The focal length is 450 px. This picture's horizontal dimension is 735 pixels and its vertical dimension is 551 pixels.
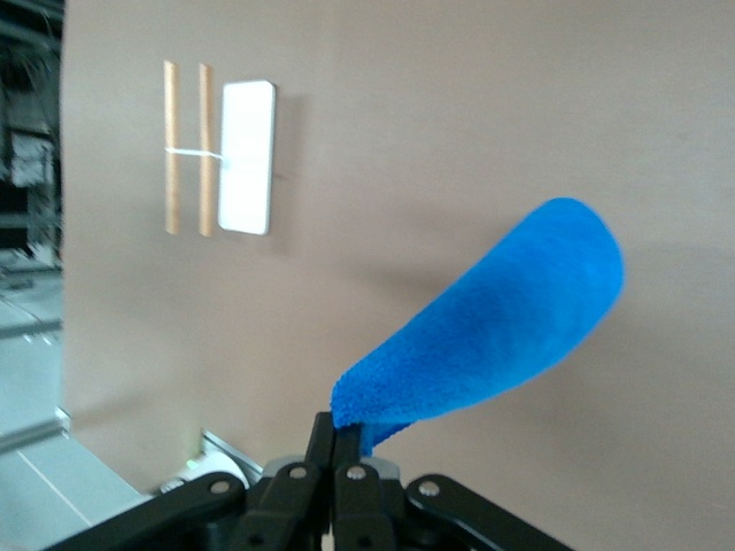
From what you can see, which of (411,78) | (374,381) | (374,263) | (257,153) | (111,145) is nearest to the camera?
(374,381)

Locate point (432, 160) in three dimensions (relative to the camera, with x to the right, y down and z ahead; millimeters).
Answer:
(80, -151, 571)

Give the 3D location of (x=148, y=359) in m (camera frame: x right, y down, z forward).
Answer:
(-0.487, 0.181, 0.970)

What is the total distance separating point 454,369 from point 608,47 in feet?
1.476

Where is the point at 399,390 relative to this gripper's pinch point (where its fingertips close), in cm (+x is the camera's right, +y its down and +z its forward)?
(2.1, -2.0, -0.8)

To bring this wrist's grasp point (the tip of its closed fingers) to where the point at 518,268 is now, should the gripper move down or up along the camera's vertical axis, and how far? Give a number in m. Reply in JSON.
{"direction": "up", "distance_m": 0.064}

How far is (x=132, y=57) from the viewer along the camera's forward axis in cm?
89.7

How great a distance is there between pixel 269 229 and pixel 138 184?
15.38 inches

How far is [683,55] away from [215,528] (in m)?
0.537

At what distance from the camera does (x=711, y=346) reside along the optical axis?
0.432 metres

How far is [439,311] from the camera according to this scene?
189 millimetres

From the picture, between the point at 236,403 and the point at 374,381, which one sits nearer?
the point at 374,381

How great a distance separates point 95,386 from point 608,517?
3.735 feet

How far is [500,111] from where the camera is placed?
519 millimetres

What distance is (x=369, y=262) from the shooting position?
0.637 meters

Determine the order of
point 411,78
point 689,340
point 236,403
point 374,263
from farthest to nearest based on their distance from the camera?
1. point 236,403
2. point 374,263
3. point 411,78
4. point 689,340

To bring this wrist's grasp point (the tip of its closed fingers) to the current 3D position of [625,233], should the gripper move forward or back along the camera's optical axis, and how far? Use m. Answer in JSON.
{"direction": "forward", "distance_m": 0.299}

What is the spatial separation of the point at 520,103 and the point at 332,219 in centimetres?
30.1

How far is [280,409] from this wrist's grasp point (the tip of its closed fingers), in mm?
638

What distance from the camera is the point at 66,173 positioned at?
108.9cm

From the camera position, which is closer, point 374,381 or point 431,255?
point 374,381

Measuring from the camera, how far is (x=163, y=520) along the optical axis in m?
0.097

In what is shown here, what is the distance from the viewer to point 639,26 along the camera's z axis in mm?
438

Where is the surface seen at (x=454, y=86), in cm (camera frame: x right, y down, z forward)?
(10.3, -23.5, 54.5)

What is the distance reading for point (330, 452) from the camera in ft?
0.426

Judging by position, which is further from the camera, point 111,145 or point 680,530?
point 111,145

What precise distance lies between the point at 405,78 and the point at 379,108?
5.2cm
